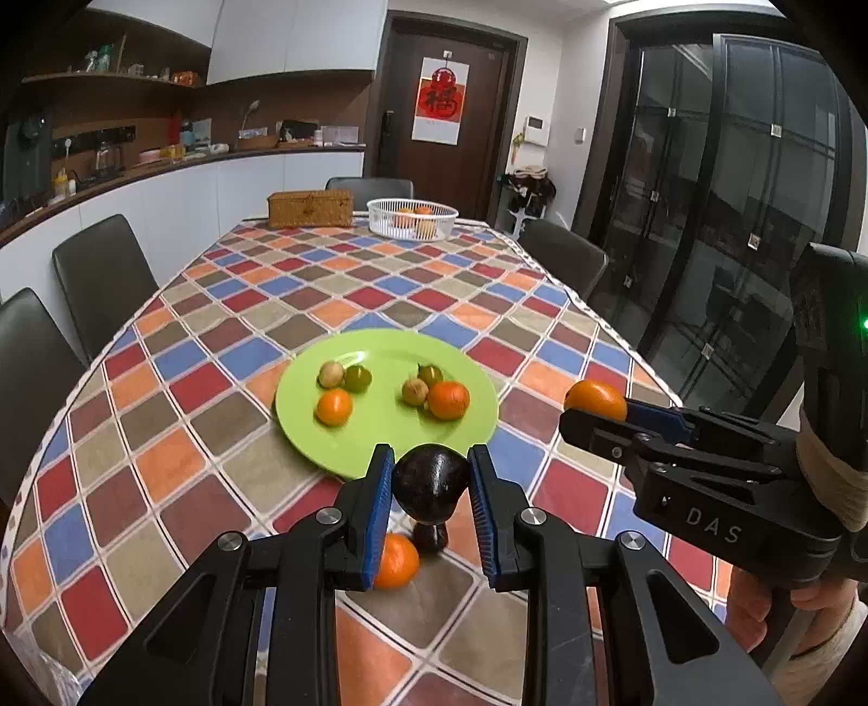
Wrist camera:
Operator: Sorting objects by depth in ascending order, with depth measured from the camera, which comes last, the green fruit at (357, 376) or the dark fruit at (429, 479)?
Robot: the green fruit
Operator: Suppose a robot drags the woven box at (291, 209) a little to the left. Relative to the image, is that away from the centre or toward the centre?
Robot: away from the centre
